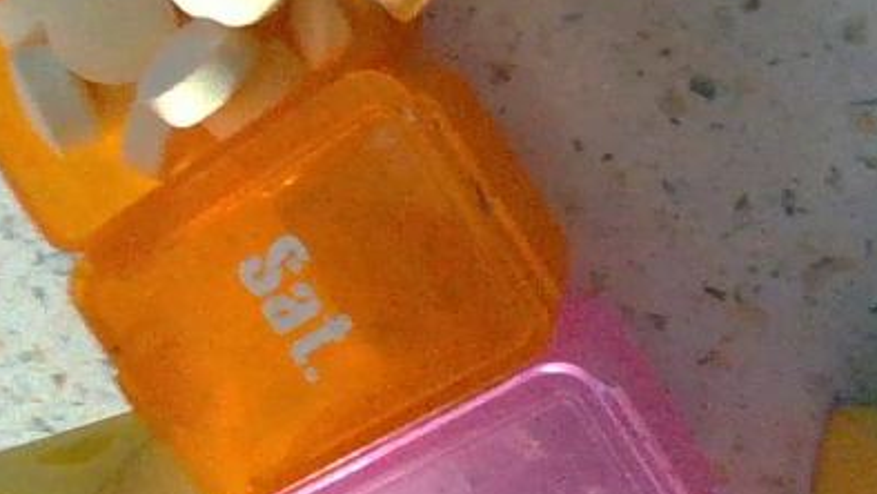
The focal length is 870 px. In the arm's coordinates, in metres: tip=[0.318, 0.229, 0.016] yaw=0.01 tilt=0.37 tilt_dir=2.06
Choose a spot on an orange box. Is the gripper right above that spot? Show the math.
Orange box: at (328, 272)
Spot straight below the gripper: (510, 450)
Error right in the image ≈ -0.011 m
Error up in the image ≈ 0.026 m
Image right, in the arm's axes = (cos(yaw), sin(yaw)) = (cos(0.01), sin(0.01)) = (1.000, 0.010)
Image up, in the arm's axes = (-sin(yaw), cos(yaw)) = (-0.010, 1.000)
Move = error right · image right + error up · image up = -0.011 · (1.000, 0.010) + 0.026 · (-0.010, 1.000) = (-0.011, 0.026) m
New position = tip + move = (0.318, 0.229) + (-0.011, 0.026) = (0.307, 0.255) m
Distance to move = √((-0.011)² + 0.026²) = 0.028 m
Lined up (within 0.02 m)? 0.028 ≥ 0.02, so no
